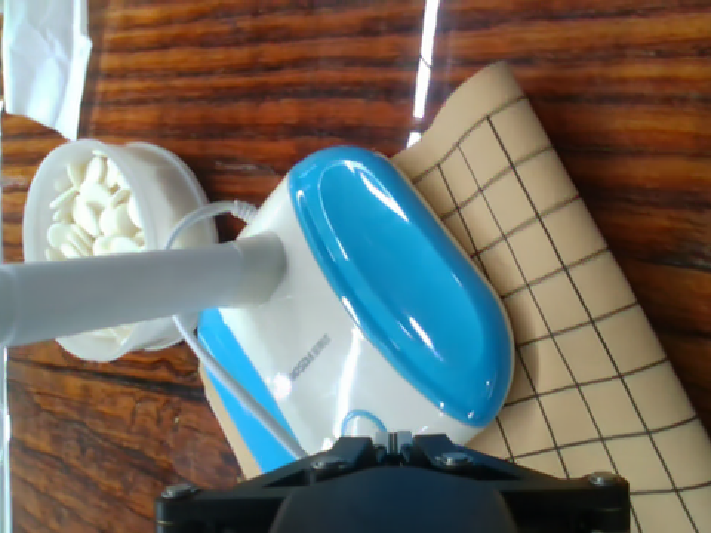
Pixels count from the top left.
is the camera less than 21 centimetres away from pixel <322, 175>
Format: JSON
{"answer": false}
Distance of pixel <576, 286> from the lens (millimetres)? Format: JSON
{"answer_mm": 252}
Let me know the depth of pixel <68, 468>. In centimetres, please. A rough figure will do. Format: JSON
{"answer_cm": 54}
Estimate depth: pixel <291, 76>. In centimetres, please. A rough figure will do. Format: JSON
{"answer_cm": 36}
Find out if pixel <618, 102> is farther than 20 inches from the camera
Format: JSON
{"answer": false}
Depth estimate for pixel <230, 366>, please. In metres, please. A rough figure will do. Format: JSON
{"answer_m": 0.36}
